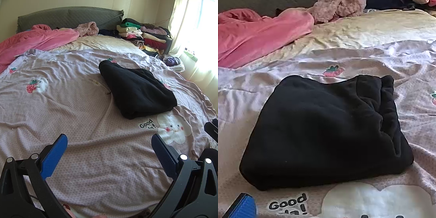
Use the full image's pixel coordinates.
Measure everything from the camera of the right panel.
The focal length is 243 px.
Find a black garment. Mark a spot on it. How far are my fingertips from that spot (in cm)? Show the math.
Where the fingertips would meet: pixel (355, 196), depth ≈ 12.9 cm
Black garment: pixel (328, 131), depth ≈ 26.8 cm
Ahead = object depth − fingertip depth = 26.8 − 12.9 = 13.9 cm
Right of the fingertips ≈ -2.9 cm
Down from the fingertips ≈ -3.4 cm
Total distance = √(ahead² + right² + down²) = √(13.9² + (-2.9)² + (-3.4)²) = 14.6 cm
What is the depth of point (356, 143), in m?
0.250
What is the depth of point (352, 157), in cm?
25.0
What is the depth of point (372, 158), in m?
0.247
